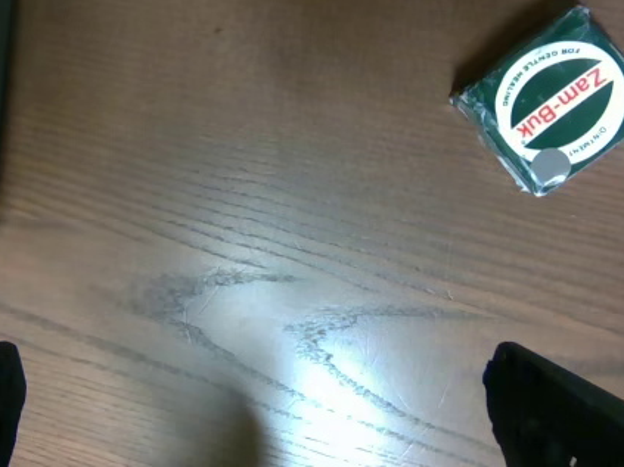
the small green Zam-Buk box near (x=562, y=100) left/right from fingers (mm):
142 right
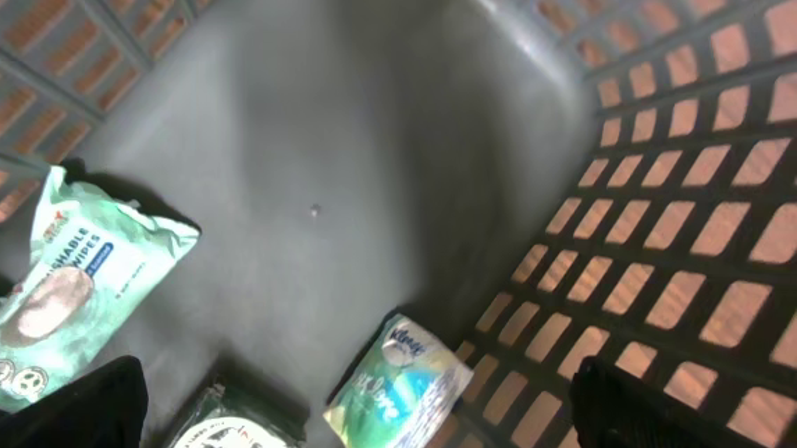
the green packet near (x=235, y=437) left/right from fingers (mm):
62 left
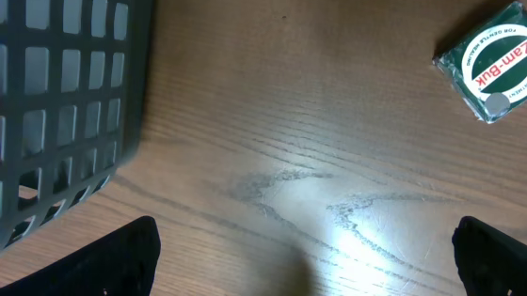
the small green Zam-Buk box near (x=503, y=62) left/right from fingers (mm):
141 right
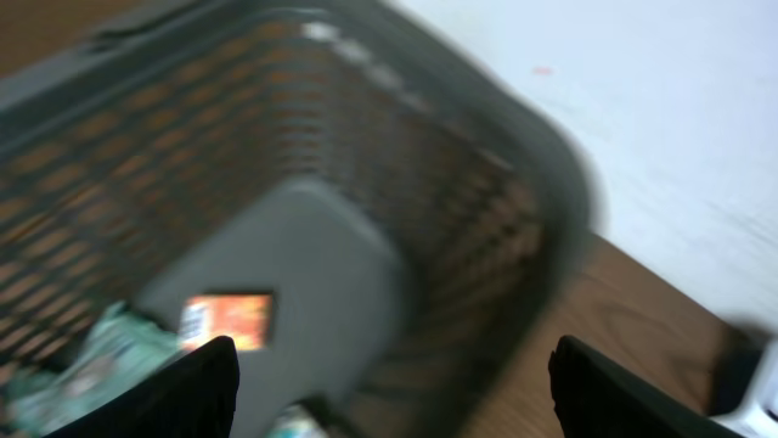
the grey basket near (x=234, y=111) left/right from fingers (mm):
137 left
